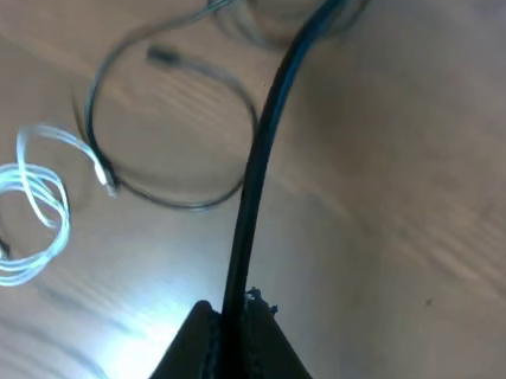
Checking: how far is the spot at pixel (435, 274) from my camera right now? -> 0.368 meters
Could you estimate how far the spot at pixel (395, 42) is from the camera? -> 0.381 meters
What depth would a depth sensor at the camera report for the small plug at pixel (164, 55)? -> 0.372 meters
how far away is the spot at pixel (434, 166) from the spot at pixel (57, 197) -> 0.361 meters
The small plug at pixel (164, 55) is how far from the spot at pixel (435, 274)? -> 0.333 meters
